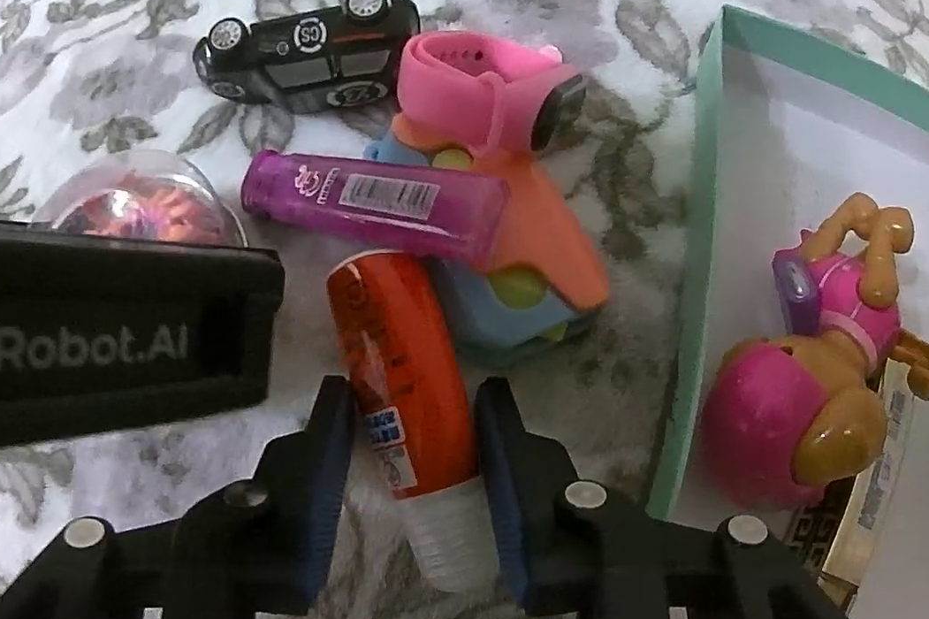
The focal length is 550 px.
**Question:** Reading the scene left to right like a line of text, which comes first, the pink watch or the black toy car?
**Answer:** The black toy car

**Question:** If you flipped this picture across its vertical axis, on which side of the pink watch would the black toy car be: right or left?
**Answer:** Right

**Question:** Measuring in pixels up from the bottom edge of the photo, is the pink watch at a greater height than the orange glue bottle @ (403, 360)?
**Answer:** Yes

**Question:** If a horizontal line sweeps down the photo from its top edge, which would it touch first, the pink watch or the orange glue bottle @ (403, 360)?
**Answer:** The pink watch

